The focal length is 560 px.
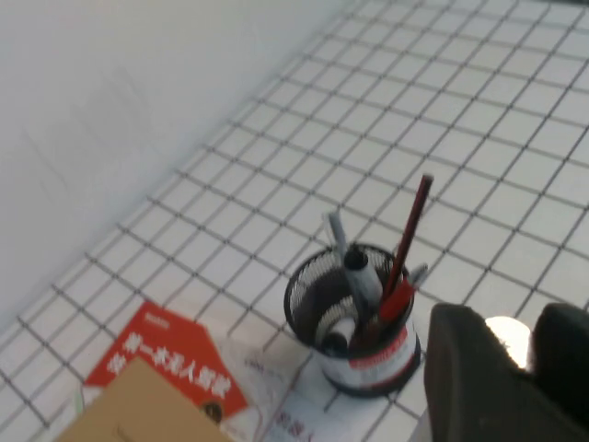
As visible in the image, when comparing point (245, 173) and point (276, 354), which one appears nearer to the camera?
point (276, 354)

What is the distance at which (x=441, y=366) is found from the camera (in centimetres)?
10.6

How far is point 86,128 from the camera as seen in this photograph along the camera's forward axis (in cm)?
56.3

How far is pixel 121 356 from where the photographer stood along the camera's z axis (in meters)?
0.501

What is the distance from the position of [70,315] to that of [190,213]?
15.9cm

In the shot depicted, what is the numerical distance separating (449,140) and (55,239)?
42.3cm

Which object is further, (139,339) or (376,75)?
(376,75)

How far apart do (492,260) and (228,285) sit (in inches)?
9.45

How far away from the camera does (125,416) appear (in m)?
0.435

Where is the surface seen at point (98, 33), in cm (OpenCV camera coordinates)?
(-18.1, -18.5, 53.4)

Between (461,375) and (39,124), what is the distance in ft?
1.713

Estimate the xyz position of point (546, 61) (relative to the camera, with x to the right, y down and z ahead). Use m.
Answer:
(0.282, -0.183, 0.616)

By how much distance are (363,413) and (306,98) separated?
15.87 inches

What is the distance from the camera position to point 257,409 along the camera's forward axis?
1.431 feet

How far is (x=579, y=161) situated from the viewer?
520 millimetres

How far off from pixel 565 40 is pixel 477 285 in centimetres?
34.0

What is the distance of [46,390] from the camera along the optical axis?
1.671ft

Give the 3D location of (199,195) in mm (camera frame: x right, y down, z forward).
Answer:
(-100, -37, 624)

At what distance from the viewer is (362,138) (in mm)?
619

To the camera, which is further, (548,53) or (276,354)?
(548,53)

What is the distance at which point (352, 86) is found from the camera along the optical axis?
0.679 meters
